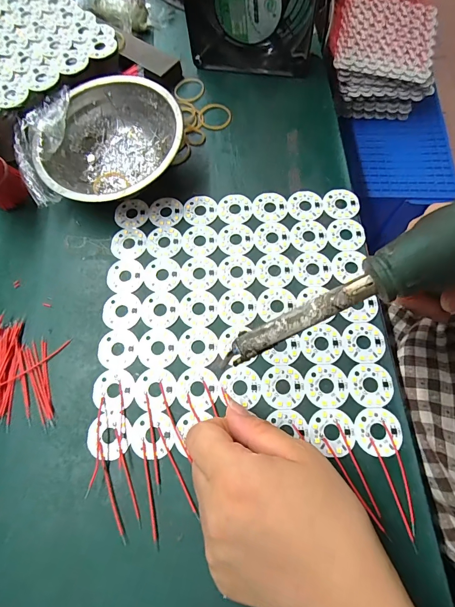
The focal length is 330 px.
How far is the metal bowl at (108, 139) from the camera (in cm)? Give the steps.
Opposite edges: (37, 144), (181, 144)
Actual span ≈ 12.8 cm
Span in the image = 181 − 37 = 144 px
Depth = focal length × actual span / span in the image = 330 × 12.8 / 144 = 29.3 cm
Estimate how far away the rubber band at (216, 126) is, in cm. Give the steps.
Opposite edges: (199, 116), (231, 116)
Actual span ≈ 3.3 cm
Span in the image = 231 − 199 = 32 px
Depth = focal length × actual span / span in the image = 330 × 3.3 / 32 = 34.0 cm
